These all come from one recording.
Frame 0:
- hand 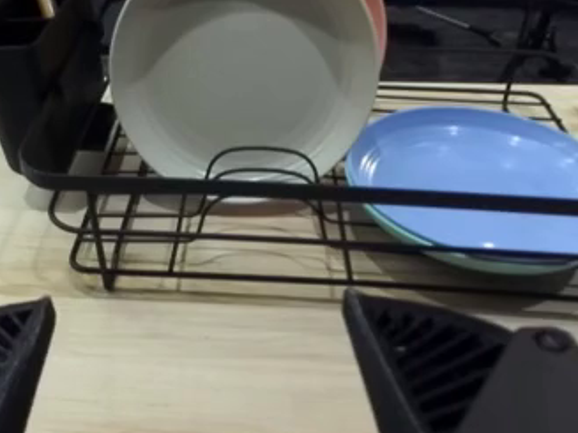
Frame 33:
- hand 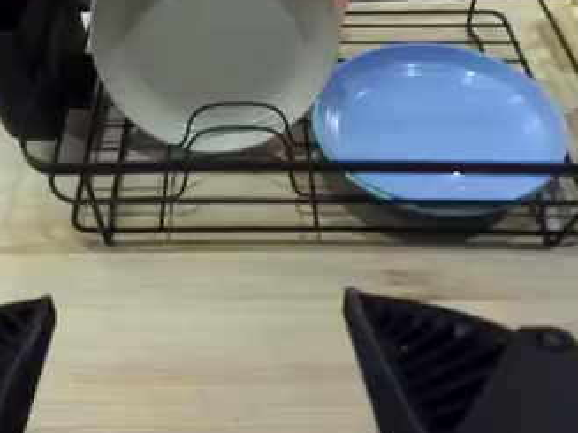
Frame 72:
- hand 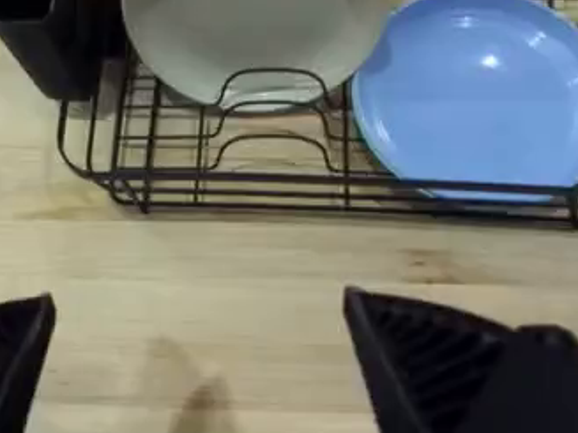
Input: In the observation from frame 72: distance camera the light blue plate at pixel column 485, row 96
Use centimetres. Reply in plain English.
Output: Approximately 50.8 centimetres.
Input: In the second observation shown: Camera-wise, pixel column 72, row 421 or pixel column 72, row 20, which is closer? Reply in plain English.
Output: Pixel column 72, row 421 is nearer.
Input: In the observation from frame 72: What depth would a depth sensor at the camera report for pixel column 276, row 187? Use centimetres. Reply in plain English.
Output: Close to 49.8 centimetres.
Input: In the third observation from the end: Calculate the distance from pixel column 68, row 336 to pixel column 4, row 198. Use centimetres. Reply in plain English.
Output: 15.5 centimetres or so.
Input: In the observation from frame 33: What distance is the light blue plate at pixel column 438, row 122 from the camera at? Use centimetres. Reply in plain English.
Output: Close to 52.4 centimetres.
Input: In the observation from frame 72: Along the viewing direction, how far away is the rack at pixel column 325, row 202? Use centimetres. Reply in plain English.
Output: About 49.5 centimetres from the camera.
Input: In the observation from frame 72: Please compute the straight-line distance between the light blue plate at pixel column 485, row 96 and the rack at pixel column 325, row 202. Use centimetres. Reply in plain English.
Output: My estimate is 13.9 centimetres.
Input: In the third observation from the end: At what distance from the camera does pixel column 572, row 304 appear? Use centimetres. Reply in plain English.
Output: 42.6 centimetres from the camera.
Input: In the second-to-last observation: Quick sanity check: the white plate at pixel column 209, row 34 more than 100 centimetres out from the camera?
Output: No
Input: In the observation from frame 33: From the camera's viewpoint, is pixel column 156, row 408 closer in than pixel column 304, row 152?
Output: Yes
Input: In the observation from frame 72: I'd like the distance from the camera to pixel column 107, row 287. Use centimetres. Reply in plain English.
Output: Pixel column 107, row 287 sits about 45.9 centimetres away.
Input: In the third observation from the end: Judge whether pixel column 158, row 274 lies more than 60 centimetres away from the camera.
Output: No
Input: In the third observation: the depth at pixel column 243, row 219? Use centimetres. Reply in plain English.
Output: About 48.6 centimetres.
